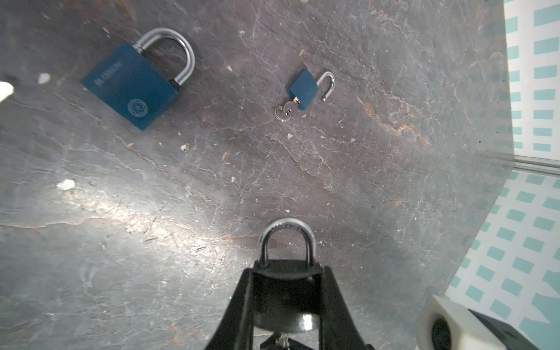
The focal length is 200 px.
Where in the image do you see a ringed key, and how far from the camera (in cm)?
(286,110), 18.2 cm

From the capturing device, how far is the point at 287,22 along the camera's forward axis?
170 millimetres

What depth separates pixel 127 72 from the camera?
11.8 centimetres

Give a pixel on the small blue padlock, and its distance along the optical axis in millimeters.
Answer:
[303, 89], 181 millimeters

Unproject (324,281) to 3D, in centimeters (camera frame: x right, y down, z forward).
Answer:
(1.7, 4.3, 8.0)

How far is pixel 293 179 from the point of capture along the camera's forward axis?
0.690ft

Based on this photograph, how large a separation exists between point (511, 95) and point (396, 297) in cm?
52.5

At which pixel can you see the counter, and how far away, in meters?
(394,212), 0.318 meters

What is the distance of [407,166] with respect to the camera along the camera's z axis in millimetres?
308

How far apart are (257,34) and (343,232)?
9.42 inches

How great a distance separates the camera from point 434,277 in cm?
46.6

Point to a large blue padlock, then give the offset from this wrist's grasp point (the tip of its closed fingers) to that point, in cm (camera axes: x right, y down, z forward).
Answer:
(133, 87), offset (-9.2, -9.8, 2.6)

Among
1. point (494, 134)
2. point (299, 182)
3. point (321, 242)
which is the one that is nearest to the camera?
point (299, 182)

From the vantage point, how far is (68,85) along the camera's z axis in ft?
0.385

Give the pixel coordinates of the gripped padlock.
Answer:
(286,298)

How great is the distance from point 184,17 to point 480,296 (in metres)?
0.818

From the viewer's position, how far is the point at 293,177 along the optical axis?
0.687 feet

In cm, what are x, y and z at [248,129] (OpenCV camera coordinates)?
(-3.1, -3.3, 17.5)

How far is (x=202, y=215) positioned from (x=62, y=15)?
0.473 ft

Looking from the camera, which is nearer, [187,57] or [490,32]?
[187,57]

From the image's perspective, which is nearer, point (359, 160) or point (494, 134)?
point (359, 160)

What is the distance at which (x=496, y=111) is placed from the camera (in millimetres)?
426
